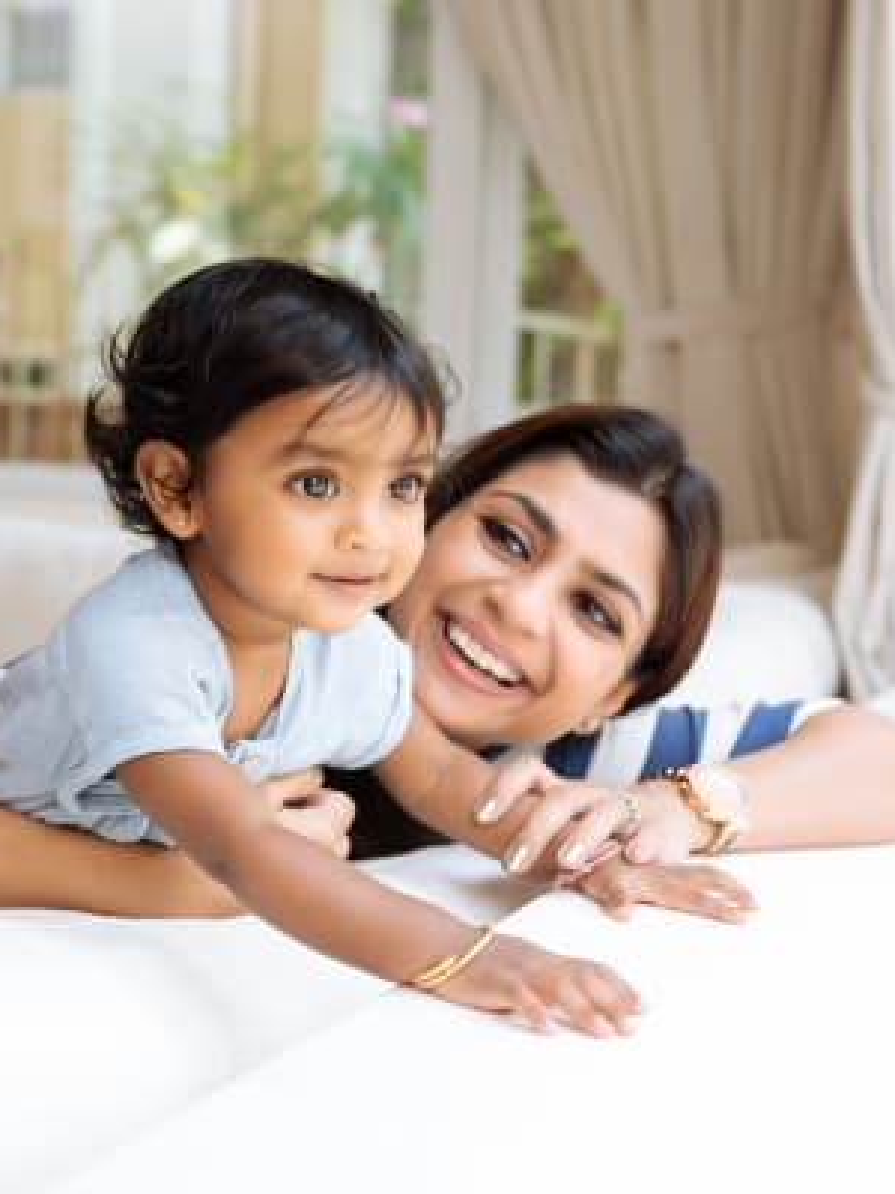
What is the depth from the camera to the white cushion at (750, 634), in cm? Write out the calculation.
Edges: (667, 697), (834, 697)
Physical size across the line of sight: about 20.4 cm
Size in pixels = 834 - 667 = 167 px
Focal length: about 1850 px
Depth = focal length * physical size / size in pixels = 1850 * 20.4 / 167 = 226.0 cm
